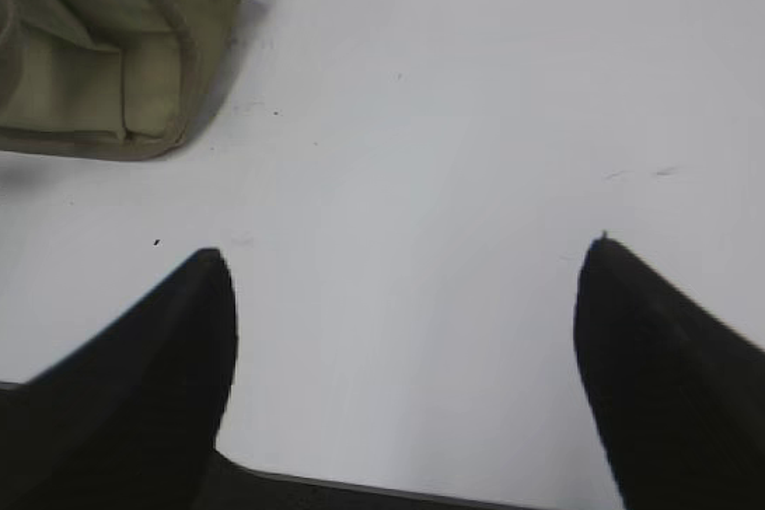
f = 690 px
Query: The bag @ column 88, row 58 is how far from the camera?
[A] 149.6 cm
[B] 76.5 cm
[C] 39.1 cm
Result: [C] 39.1 cm
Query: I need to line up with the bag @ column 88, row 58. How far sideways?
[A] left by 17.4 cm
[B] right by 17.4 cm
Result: [A] left by 17.4 cm
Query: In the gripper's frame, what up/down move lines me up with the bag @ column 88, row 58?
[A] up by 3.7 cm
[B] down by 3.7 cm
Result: [B] down by 3.7 cm
